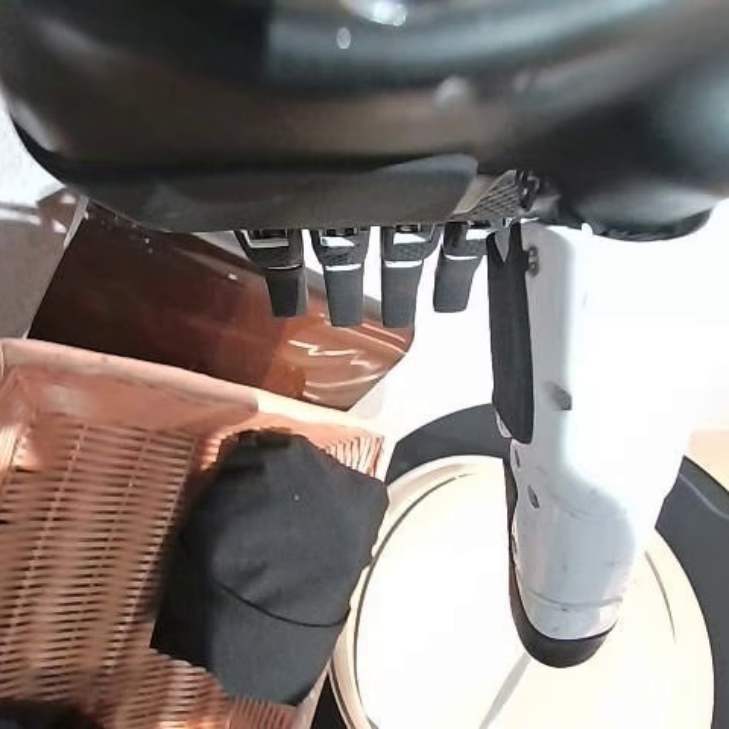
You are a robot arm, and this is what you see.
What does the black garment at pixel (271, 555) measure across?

Best guess: 3.9 in.

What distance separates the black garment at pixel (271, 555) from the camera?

Roughly 10.2 in from the viewpoint.

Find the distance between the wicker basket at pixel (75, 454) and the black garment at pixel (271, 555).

~4.5 in

